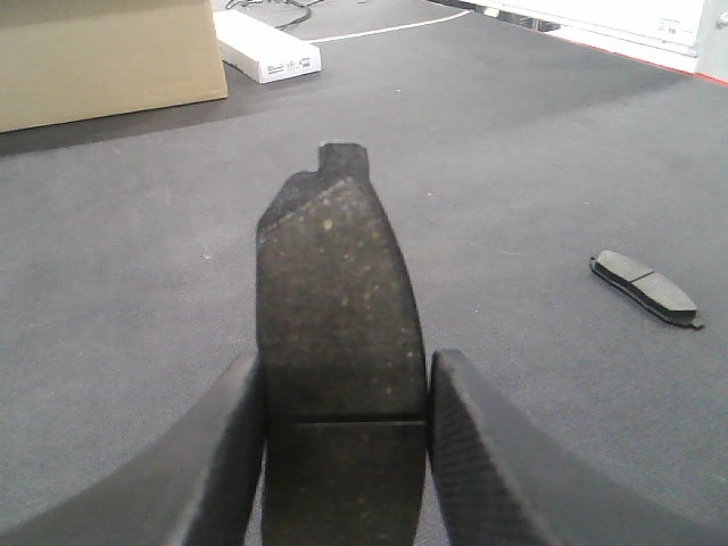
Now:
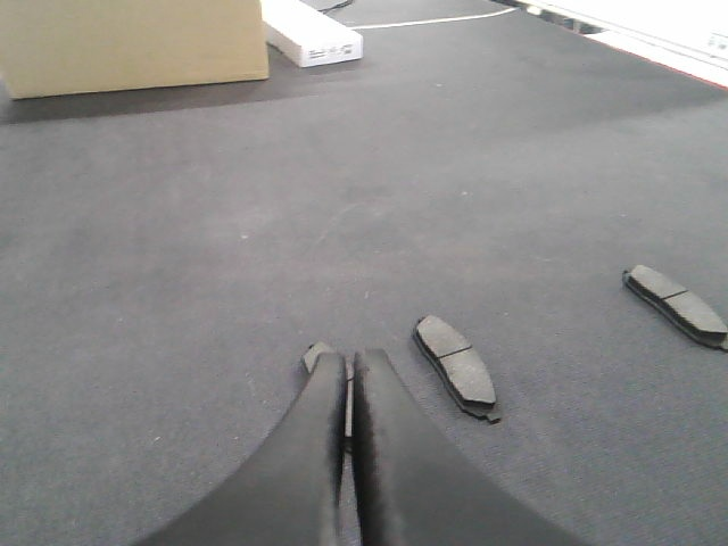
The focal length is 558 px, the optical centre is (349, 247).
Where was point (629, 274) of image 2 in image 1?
[596, 260]
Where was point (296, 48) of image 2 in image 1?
[254, 65]
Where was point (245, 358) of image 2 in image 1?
[211, 382]
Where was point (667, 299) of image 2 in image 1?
[634, 282]
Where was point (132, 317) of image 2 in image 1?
[92, 350]
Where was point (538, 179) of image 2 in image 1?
[501, 174]
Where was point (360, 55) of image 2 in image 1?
[318, 67]
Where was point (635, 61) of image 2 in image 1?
[589, 53]
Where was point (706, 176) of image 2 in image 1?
[666, 158]
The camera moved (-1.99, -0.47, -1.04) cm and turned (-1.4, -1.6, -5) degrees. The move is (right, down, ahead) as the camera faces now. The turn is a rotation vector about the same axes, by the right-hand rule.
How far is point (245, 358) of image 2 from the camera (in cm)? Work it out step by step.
Match in image 1: (211, 382)
Lens distortion: small
Without the rotation = (211, 382) rotated by (1.4, 1.6, 5) degrees = (218, 355)
Parallax in x = 218 - 245 = -27 px
Pixels from centre = 218 - 349 = -131 px
Depth = (focal length * move right - pixels from centre * move ahead) / parallax = (558 * (-1.99) - (-131) * (-1.04)) / (-27) = (-1110.42 - 136.24) / (-27) = -1246.66 / (-27) = 46.2 cm
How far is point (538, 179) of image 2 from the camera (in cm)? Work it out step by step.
Match in image 1: (501, 174)
Lens distortion: small
Without the rotation = (501, 174) rotated by (1.4, 1.6, 5) degrees = (525, 174)
Parallax in x = 525 - 538 = -13 px
Pixels from centre = 525 - 349 = 176 px
Depth = (focal length * move right - pixels from centre * move ahead) / parallax = (558 * (-1.99) - 176 * (-1.04)) / (-13) = (-1110.42 - (-183.04)) / (-13) = -927.38 / (-13) = 71.3 cm
